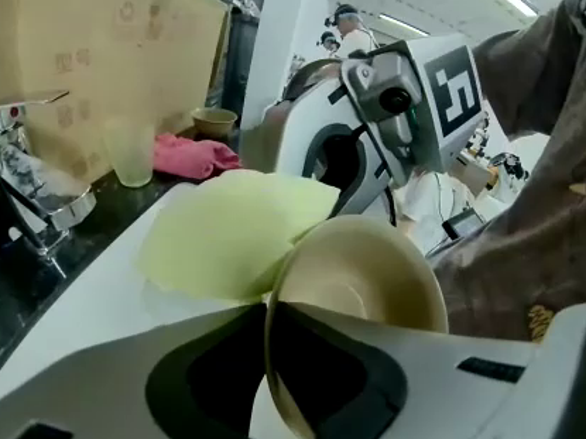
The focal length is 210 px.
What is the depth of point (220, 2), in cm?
42.2
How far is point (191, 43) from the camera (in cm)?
40.8
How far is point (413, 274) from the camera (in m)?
0.13
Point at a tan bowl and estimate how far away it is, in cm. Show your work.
Position in the image: (211, 123)
Opposite edges: (194, 119), (232, 125)
Size in the image = sqrt((232 - 194)**2 + (125 - 119)**2) = 38 px
Physical size ~ 9.0 cm
Depth = focal length * physical size / size in the image = 210 * 9.0 / 38 = 49.7 cm
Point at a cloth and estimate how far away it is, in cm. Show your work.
Position in the image: (177, 155)
Opposite edges: (194, 178), (199, 141)
Size in the image = sqrt((199 - 194)**2 + (178 - 141)**2) = 37 px
Physical size ~ 6.3 cm
Depth = focal length * physical size / size in the image = 210 * 6.3 / 37 = 35.8 cm
